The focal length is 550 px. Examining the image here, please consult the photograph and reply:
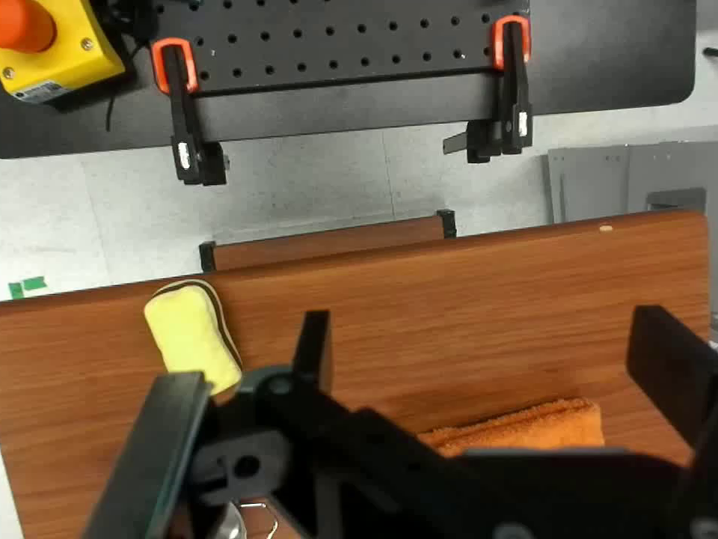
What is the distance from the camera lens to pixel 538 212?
3.823 feet

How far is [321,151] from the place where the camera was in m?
1.119

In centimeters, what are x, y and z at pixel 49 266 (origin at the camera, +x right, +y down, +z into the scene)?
(-62.6, -0.7, 114.7)

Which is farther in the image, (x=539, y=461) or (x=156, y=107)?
(x=156, y=107)

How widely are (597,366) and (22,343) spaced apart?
1.510ft

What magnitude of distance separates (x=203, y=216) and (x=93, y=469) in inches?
29.41

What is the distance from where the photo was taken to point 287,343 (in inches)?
17.22

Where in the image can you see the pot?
(233, 523)

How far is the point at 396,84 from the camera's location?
1.531 feet

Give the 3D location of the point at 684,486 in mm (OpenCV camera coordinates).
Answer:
(46, 31, 76)

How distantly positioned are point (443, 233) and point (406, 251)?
696mm

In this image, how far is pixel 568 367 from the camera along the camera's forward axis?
1.518 feet

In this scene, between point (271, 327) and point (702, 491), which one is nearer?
point (702, 491)

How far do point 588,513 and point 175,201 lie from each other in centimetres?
113.6

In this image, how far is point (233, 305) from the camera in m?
0.428

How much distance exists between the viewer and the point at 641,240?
0.447m

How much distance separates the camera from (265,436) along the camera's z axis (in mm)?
110

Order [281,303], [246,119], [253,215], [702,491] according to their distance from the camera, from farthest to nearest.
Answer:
[253,215] → [246,119] → [281,303] → [702,491]
